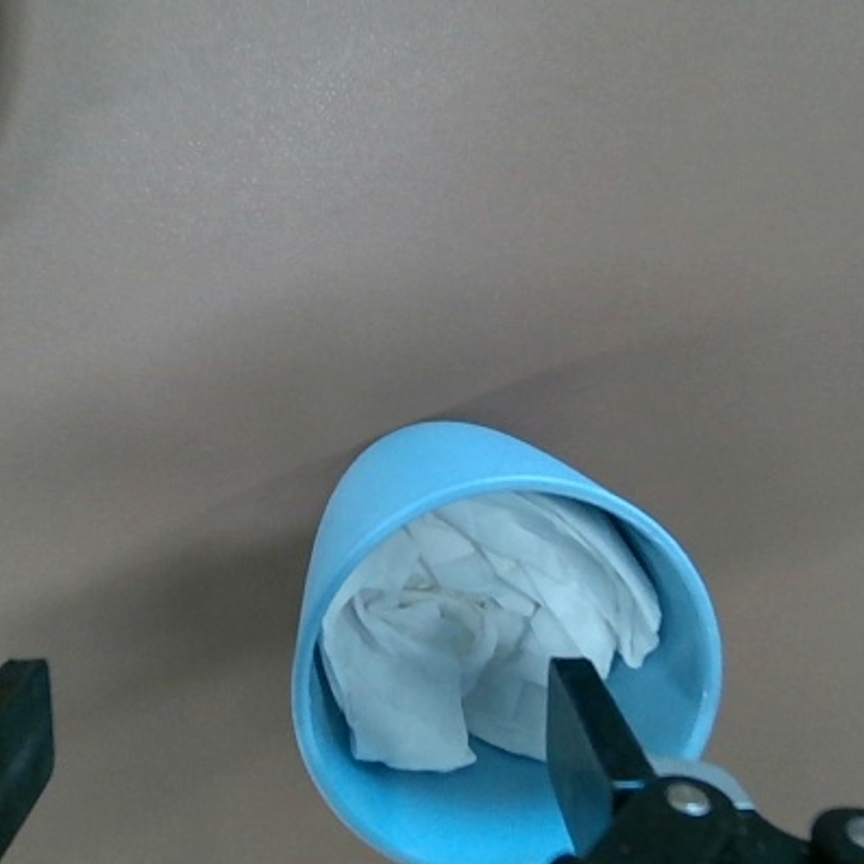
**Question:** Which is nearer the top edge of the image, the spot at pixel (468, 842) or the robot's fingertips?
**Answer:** The robot's fingertips

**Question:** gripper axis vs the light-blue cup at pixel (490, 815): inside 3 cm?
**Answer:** Nope

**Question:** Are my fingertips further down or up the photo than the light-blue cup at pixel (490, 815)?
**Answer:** Up

